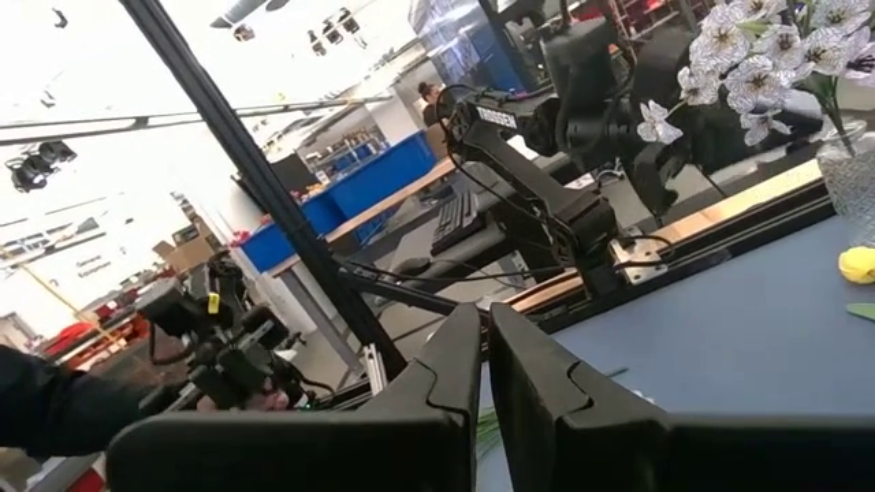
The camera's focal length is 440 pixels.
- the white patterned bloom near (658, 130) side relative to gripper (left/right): Right
